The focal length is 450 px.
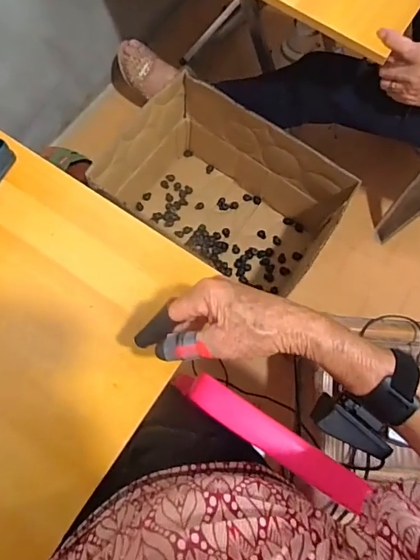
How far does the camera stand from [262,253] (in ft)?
3.407

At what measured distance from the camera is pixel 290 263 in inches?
40.97

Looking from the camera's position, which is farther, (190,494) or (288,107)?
(288,107)

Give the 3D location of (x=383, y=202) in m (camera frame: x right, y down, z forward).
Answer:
(0.440, -0.195, 1.121)

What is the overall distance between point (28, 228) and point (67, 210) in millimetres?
47

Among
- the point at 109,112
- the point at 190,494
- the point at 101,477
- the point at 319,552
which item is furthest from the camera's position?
the point at 109,112

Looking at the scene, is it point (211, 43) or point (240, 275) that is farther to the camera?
point (211, 43)

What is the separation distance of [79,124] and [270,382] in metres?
0.806

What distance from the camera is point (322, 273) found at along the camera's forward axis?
1.058 m

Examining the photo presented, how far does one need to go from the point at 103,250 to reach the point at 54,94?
27.07 inches

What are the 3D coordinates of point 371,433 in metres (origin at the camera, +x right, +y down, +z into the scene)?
(0.138, 0.131, 0.388)

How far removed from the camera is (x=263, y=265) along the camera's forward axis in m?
1.028

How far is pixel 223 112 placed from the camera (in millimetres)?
884

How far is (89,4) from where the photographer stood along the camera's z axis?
938 mm

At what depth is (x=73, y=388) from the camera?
45.4 cm

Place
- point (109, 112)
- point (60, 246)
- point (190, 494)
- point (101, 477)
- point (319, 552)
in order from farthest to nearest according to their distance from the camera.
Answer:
point (109, 112)
point (60, 246)
point (101, 477)
point (190, 494)
point (319, 552)

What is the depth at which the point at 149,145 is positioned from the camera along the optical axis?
933 mm

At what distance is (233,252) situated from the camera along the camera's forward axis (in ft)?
3.399

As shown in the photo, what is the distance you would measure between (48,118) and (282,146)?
57.0 cm

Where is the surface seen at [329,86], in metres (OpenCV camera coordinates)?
(0.214, -0.346, 0.786)

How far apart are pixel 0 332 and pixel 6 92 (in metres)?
0.613

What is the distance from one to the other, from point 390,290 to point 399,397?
768 millimetres
